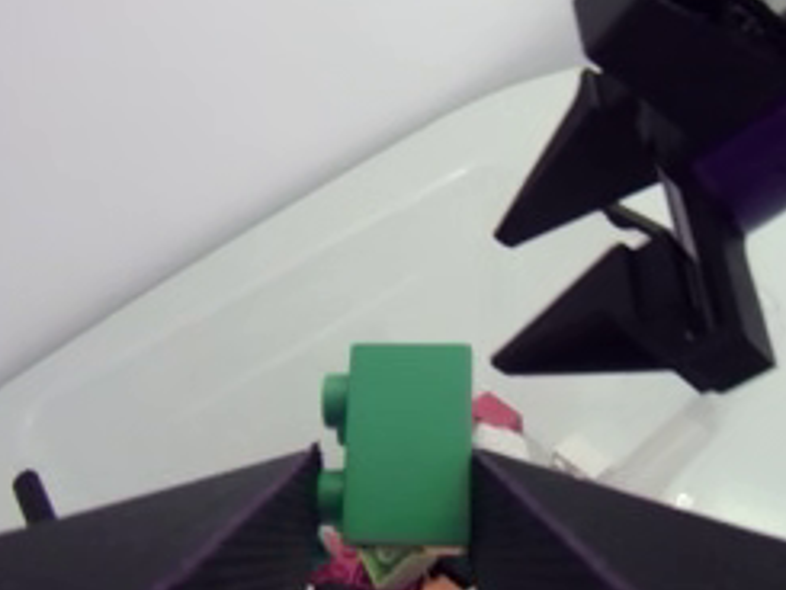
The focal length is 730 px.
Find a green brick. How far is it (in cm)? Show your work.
Location: (396, 402)
Edges: (396, 344), (396, 543)
Apparent span = 543 − 344 = 199 px
Physical span ≈ 2.9 cm
Distance = focal length × physical span / apparent span = 730 × 2.9 / 199 = 10.6 cm
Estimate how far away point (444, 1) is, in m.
0.761
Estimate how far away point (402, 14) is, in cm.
73.0
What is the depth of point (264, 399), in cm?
35.4
